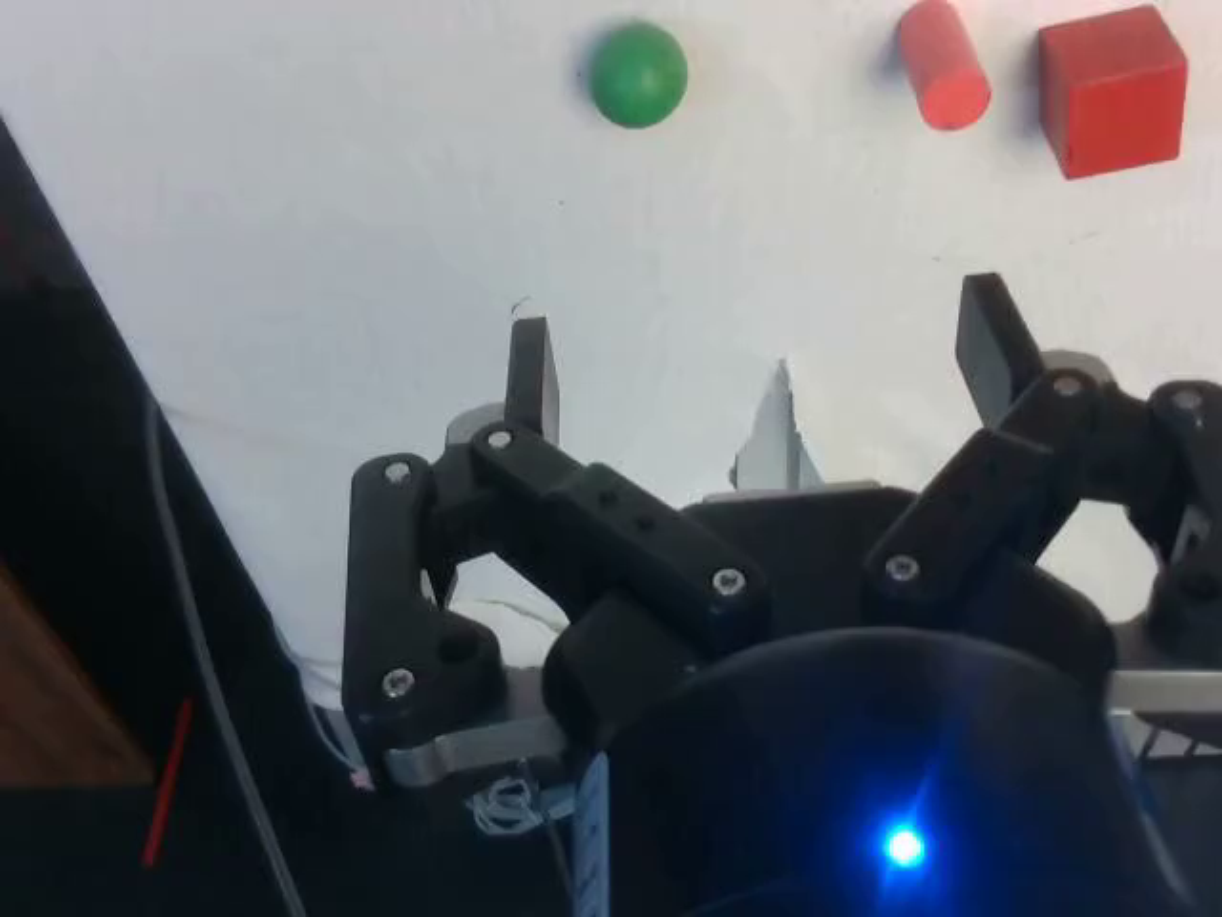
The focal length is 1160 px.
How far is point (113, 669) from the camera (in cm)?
201.9
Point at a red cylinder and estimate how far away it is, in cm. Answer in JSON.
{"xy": [948, 81], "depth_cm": 47.4}
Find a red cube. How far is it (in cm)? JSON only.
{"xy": [1114, 71], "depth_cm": 48.9}
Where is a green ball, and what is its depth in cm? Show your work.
Location: (638, 77)
Endpoints: (592, 75), (686, 75)
Apparent size = 686 - 592 = 94 px
Actual size ≈ 4.0 cm
Distance = focal length × actual size / apparent size = 1160 × 4.0 / 94 = 49.4 cm
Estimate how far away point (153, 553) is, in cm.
189.6
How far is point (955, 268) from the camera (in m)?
0.62
